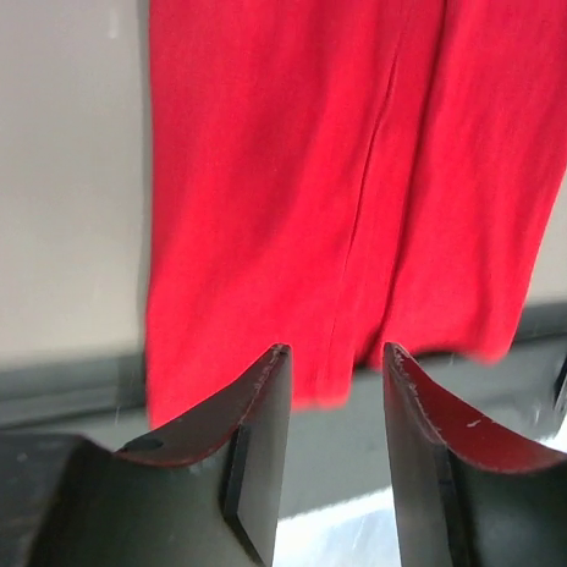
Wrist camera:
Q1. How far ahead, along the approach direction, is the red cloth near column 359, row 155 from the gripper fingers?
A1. 126 mm

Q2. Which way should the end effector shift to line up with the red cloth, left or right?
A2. Right

